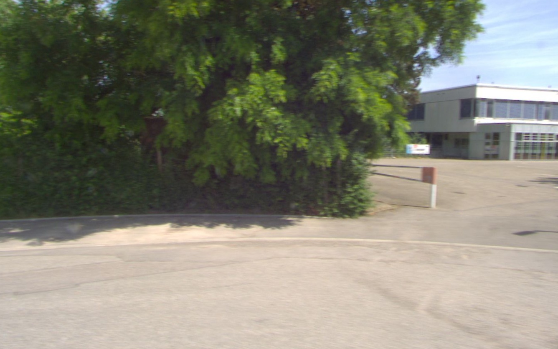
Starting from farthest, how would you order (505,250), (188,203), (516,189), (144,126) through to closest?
(516,189) → (188,203) → (144,126) → (505,250)

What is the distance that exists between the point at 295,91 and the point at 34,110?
6.41 m

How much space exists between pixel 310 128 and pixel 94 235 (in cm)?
466

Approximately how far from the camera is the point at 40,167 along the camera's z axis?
9479 mm

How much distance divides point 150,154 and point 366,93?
5.26 m

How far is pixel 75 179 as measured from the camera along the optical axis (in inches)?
373

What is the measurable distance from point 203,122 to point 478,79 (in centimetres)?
4465

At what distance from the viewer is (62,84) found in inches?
336

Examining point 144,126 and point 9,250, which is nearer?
point 9,250

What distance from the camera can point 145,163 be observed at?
32.5 feet

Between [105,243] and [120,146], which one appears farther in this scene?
[120,146]

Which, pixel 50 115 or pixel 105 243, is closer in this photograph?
pixel 105 243

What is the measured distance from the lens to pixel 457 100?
157ft

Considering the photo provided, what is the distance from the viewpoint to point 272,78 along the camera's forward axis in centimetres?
843

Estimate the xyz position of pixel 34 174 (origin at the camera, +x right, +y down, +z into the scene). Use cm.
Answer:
(-569, -2, 954)

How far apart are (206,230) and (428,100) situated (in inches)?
1984

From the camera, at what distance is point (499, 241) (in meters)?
7.35

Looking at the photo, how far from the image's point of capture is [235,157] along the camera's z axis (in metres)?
9.13

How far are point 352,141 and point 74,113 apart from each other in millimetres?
5950

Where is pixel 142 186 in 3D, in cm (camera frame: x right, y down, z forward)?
(-332, 28, 997)

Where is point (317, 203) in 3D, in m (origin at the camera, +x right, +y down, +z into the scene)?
(0.93, 0.69, 9.99)

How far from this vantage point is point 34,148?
9.39 metres

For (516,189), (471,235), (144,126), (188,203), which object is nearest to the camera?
(471,235)
